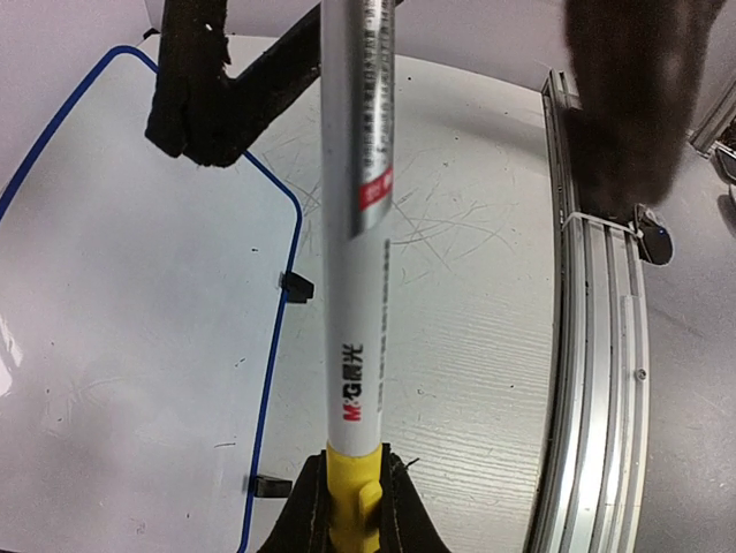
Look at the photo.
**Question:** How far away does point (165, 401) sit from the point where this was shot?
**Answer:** About 19.8 centimeters.

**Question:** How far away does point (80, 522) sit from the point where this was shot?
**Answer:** About 13.1 centimeters.

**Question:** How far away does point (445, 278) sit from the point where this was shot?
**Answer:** About 35.3 centimeters.

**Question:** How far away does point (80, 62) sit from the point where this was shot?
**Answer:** About 46.0 centimeters.

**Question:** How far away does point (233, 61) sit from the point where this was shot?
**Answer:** About 51.0 centimeters.

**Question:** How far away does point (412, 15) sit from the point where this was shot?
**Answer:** About 49.7 centimeters.

